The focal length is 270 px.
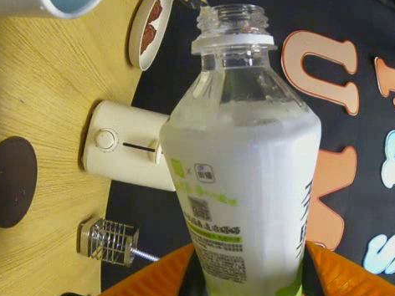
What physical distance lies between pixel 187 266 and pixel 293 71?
29.31 inches

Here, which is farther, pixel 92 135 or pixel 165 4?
pixel 165 4

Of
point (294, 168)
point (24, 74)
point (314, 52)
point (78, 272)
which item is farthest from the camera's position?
point (314, 52)

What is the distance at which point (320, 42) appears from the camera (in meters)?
0.774

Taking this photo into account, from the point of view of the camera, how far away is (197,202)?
93 millimetres

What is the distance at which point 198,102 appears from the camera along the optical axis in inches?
3.48

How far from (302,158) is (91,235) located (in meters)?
0.429

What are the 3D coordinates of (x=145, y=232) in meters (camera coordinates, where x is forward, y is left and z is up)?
(0.611, 0.127, -0.224)

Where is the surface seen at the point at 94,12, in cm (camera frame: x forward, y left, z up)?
(25.8, 12.4, 16.6)

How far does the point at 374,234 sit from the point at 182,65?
32.79 inches

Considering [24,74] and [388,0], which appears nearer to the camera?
[24,74]

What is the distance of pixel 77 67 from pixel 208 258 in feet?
0.871

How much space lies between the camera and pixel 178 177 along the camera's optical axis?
95 mm

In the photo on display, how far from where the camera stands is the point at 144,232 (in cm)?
61.0

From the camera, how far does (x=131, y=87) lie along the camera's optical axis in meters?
0.560

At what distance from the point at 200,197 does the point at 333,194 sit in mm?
717

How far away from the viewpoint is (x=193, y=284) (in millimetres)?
109

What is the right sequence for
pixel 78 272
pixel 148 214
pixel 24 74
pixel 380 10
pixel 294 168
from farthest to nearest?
pixel 380 10, pixel 148 214, pixel 78 272, pixel 24 74, pixel 294 168

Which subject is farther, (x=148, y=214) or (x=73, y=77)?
(x=148, y=214)

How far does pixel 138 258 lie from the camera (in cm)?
60.2

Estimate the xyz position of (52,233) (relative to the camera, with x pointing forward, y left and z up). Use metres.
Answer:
(0.310, 0.197, -0.129)

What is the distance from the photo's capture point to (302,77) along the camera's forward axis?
0.733m

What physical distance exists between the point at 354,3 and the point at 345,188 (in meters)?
0.884
